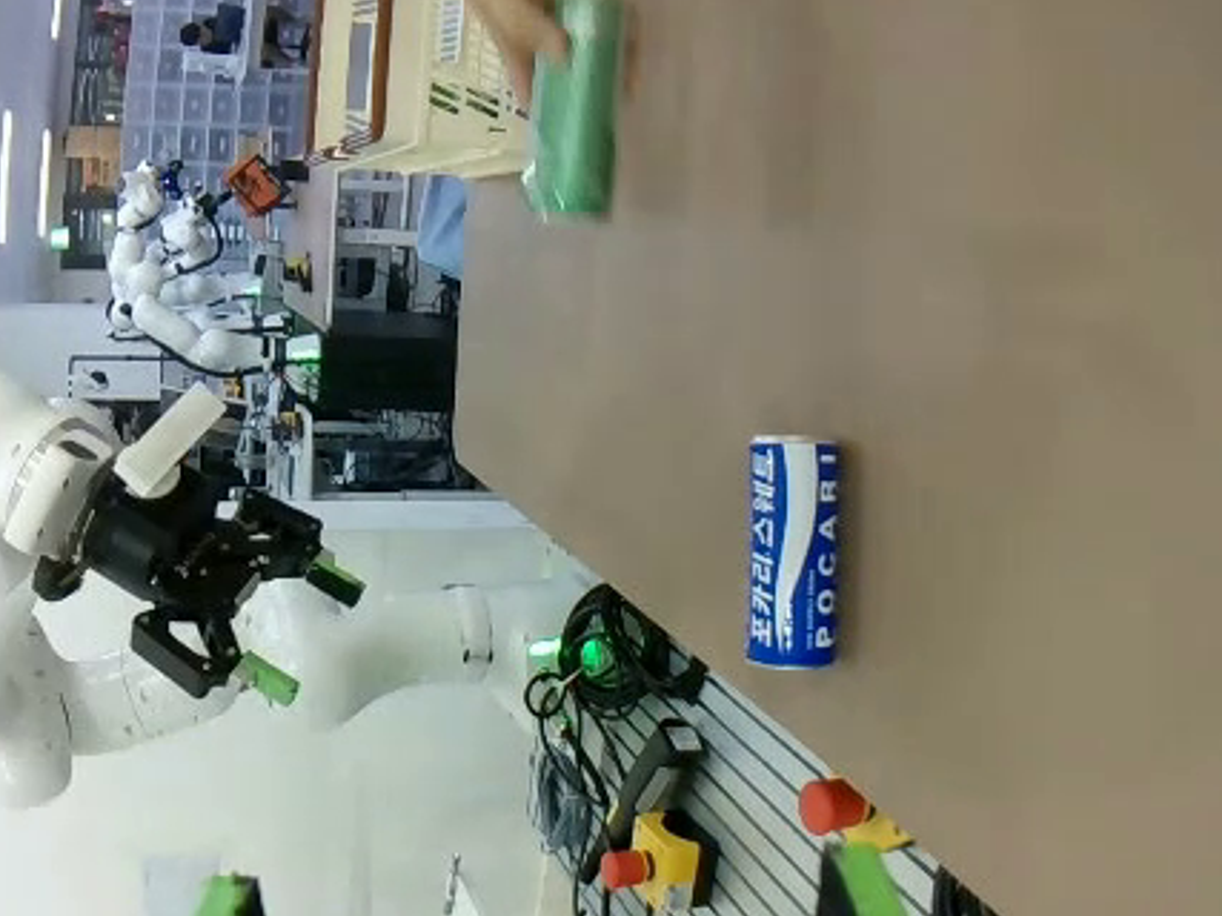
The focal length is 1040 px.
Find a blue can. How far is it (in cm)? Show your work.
Location: (794, 553)
Edges: (794, 439), (794, 668)
Size in pixels = 668 - 439 = 229 px
Actual size ≈ 13.0 cm
Depth = focal length · actual size / size in pixels = 1040 · 13.0 / 229 = 59.0 cm
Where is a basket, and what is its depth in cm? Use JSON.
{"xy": [422, 47], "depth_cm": 78.8}
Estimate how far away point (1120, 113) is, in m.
0.358
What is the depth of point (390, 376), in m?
3.109
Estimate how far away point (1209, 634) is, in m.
0.340
